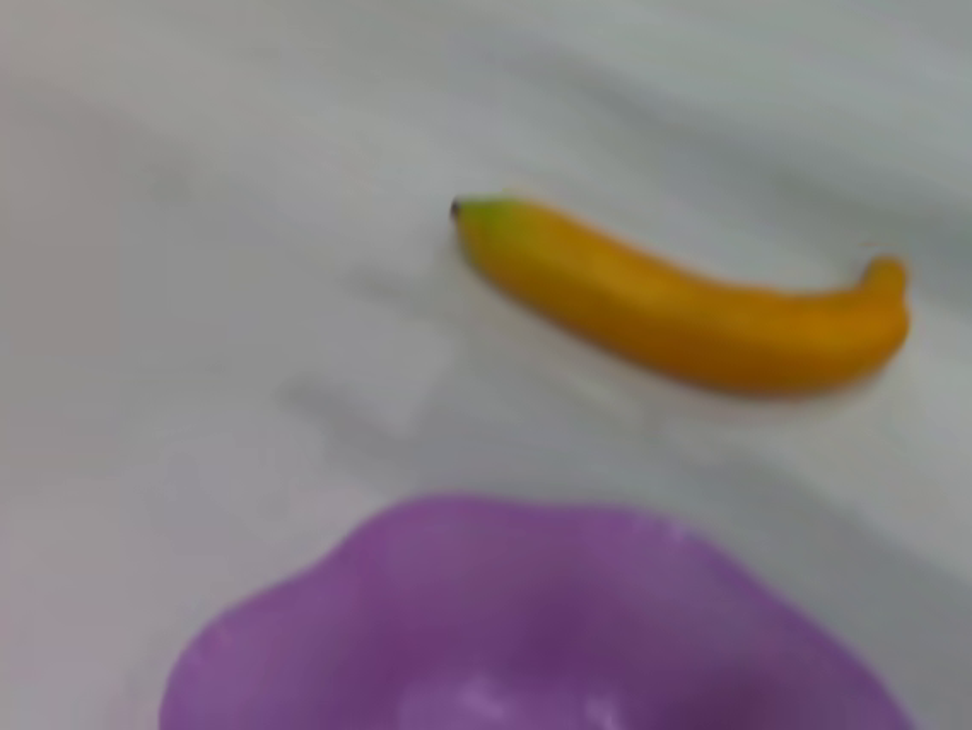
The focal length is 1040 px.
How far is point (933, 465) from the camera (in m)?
0.388
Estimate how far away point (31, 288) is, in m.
0.399
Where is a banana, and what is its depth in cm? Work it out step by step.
Location: (687, 303)
Edges: (478, 272), (905, 340)
Size in the image = √((905 - 478)² + (340 - 272)²) = 432 px
Real size ≈ 16.4 cm
Depth = focal length × real size / size in the image = 1040 × 16.4 / 432 = 39.5 cm
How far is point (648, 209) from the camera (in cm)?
45.8
